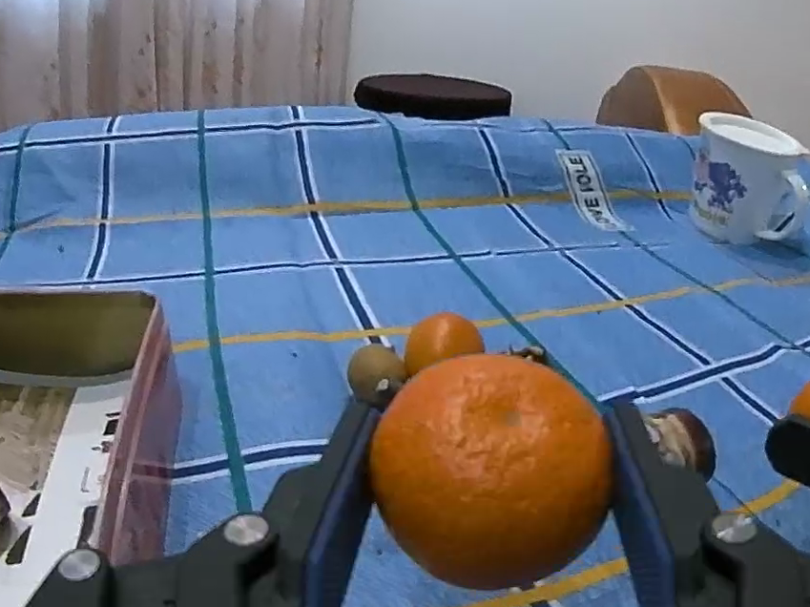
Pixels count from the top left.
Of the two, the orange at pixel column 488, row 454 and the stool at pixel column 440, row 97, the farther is the stool.
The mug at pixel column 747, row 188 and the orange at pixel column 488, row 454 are 17 inches apart.
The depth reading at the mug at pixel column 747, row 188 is 18 inches.
